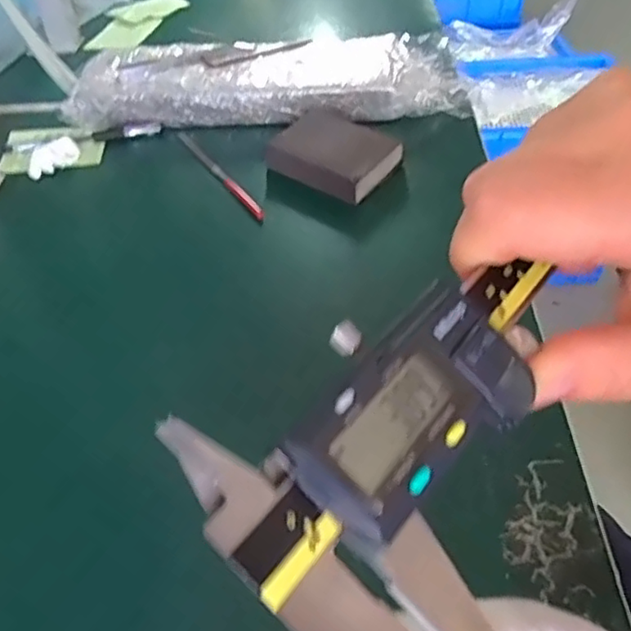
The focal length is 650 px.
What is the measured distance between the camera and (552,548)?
325mm

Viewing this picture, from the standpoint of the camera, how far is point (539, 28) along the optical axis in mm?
1505

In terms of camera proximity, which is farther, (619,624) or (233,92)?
(233,92)

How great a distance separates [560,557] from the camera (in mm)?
322

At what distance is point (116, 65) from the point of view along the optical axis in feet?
2.029

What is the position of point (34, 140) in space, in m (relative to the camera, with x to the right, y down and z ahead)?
(-0.260, -0.163, 0.606)

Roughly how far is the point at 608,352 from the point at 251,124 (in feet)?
1.661

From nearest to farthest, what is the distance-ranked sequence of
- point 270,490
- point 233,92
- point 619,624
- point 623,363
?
point 270,490, point 623,363, point 619,624, point 233,92

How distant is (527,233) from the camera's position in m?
0.159

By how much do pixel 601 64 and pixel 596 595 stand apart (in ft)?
4.277

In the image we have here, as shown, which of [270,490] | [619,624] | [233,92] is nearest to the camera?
[270,490]

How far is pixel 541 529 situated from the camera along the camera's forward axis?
0.332 m

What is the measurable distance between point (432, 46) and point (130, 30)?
38.6 cm

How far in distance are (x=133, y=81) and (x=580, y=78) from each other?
0.980 metres

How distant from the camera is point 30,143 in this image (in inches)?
23.74

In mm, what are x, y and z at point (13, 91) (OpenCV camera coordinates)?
(-338, -250, 732)

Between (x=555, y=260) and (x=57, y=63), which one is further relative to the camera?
(x=57, y=63)

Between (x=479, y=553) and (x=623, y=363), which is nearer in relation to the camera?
(x=623, y=363)

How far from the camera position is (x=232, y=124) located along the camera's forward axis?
612 mm

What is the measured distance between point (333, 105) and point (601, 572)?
0.436m

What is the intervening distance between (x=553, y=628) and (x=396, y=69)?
535 mm

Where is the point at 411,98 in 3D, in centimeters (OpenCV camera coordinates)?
(8.6, -19.5, 58.6)

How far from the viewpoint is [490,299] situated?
16.6cm
